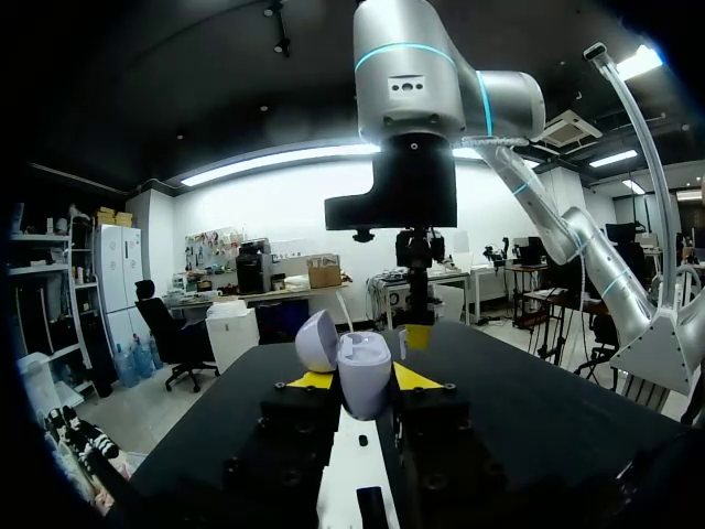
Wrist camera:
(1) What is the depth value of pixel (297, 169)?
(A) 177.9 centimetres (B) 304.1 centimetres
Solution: B
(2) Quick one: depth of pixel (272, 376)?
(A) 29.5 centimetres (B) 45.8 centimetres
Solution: B
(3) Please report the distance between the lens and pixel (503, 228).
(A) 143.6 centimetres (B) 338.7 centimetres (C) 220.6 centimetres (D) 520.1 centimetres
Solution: B
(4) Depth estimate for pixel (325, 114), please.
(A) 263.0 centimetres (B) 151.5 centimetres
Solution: A
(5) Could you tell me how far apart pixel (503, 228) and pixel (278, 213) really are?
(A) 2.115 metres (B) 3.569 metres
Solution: B
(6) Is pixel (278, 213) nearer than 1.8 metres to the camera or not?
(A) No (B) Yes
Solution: A
